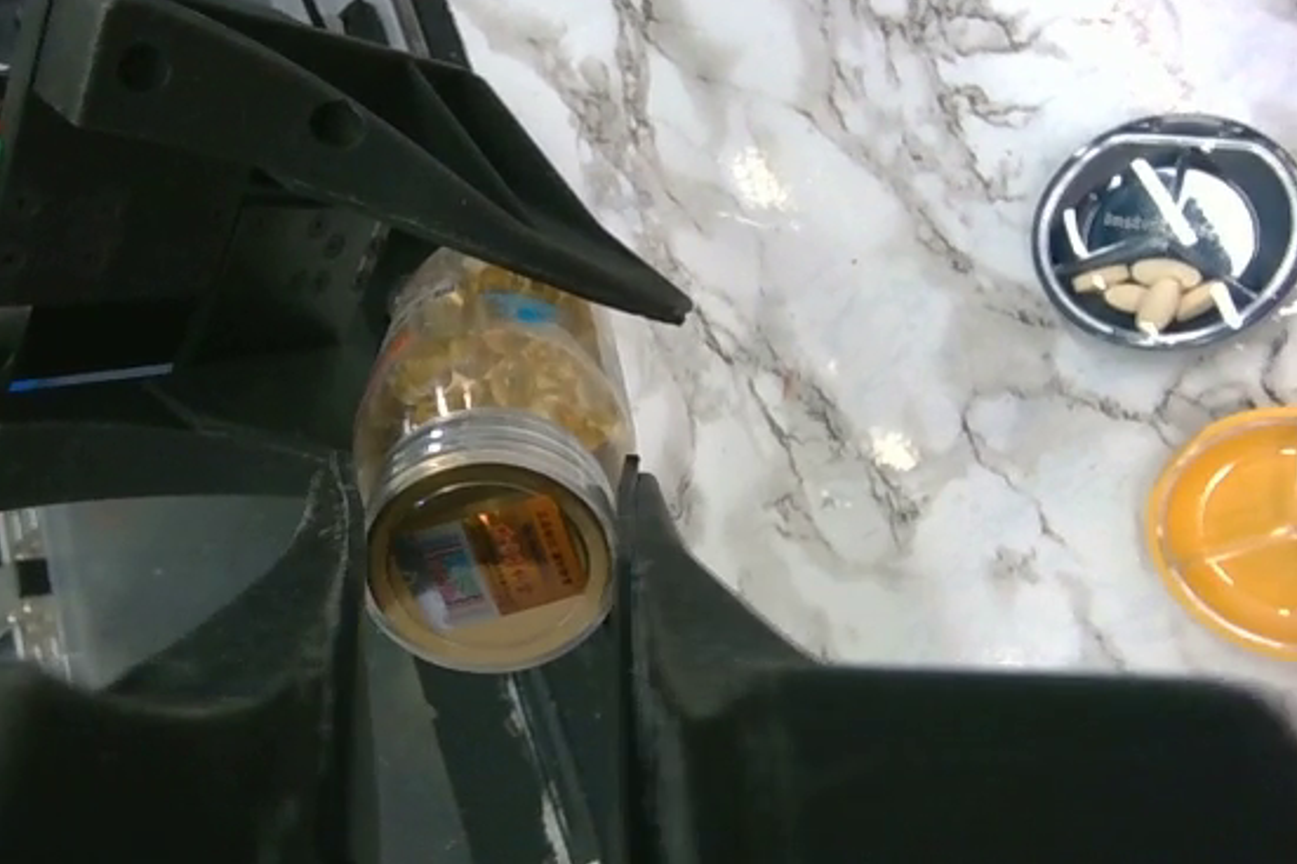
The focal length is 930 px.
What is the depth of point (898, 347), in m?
0.355
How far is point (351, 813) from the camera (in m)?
0.101
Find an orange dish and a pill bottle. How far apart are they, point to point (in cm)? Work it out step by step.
Orange dish: at (1222, 507), depth ≈ 28.6 cm
Pill bottle: at (495, 436), depth ≈ 14.0 cm
Offset across the image ≈ 22.1 cm
Depth offset = 28.6 − 14.0 = 14.6 cm
Straight-line distance = √(offset across the image² + depth offset²) = √(22.1² + 14.6²) = 26.5 cm
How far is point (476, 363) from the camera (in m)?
0.160
